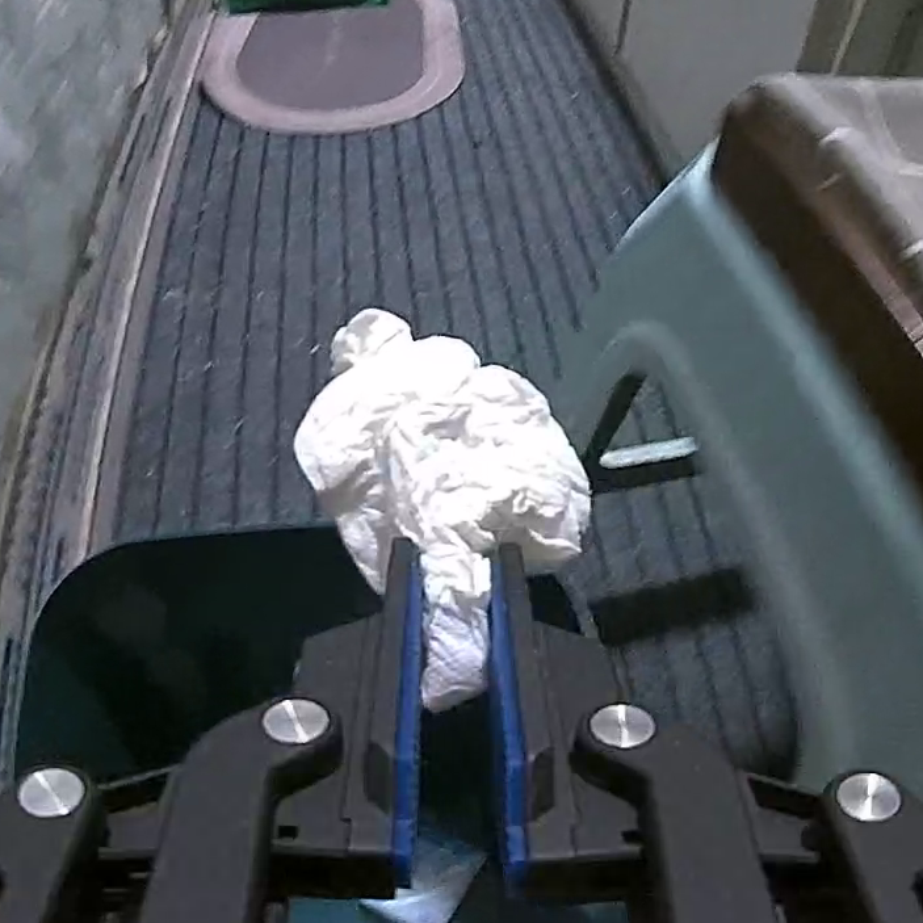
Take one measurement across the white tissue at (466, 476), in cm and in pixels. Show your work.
Actual size ≈ 4.3 cm
Edge pixels: (344, 541), (560, 428)
Size in the image = √((560 - 344)² + (541 - 428)²) = 244 px
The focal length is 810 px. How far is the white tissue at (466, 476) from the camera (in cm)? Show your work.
Depth = focal length × actual size / size in the image = 810 × 4.3 / 244 = 14.3 cm
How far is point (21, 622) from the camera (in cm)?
45.0
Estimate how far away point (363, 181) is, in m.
0.93
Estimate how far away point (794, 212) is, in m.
0.21
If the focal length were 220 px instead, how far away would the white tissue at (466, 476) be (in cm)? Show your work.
Depth = focal length × actual size / size in the image = 220 × 4.3 / 244 = 3.9 cm
